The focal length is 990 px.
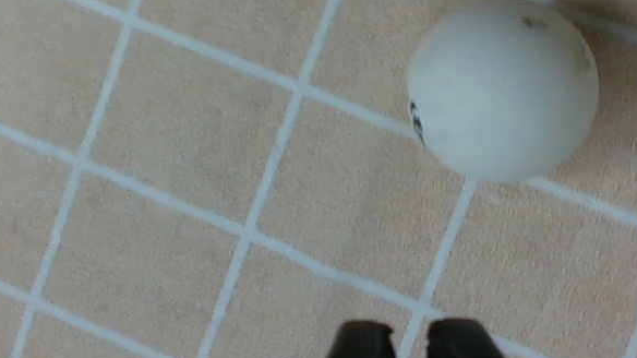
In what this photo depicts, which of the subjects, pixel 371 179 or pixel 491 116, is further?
pixel 371 179

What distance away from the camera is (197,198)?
0.818 feet

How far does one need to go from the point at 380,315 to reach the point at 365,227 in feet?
0.071

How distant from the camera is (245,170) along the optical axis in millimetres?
245

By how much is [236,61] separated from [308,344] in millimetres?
72

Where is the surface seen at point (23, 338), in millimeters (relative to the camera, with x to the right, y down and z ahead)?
(-77, 42, 267)

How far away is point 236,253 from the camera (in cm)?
24.8

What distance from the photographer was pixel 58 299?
0.263 meters

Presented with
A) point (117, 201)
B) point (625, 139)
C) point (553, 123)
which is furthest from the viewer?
point (117, 201)

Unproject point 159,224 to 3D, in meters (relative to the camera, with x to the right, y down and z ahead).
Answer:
(-0.040, 0.011, 0.253)

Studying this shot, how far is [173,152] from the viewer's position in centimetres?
25.0

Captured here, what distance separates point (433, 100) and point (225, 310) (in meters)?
0.086

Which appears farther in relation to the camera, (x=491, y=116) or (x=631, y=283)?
(x=631, y=283)

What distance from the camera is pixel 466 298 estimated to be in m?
0.232

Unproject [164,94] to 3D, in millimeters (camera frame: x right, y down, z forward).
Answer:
(-39, -21, 249)

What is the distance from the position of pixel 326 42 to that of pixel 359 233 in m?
0.047

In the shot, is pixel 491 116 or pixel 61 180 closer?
pixel 491 116

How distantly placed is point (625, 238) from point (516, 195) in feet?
0.085

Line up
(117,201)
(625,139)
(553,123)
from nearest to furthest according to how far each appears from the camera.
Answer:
(553,123) → (625,139) → (117,201)

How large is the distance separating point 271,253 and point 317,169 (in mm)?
24

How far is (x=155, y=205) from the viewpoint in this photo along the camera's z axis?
253mm

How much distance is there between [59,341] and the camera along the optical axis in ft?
0.867

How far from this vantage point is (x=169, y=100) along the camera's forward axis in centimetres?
24.9
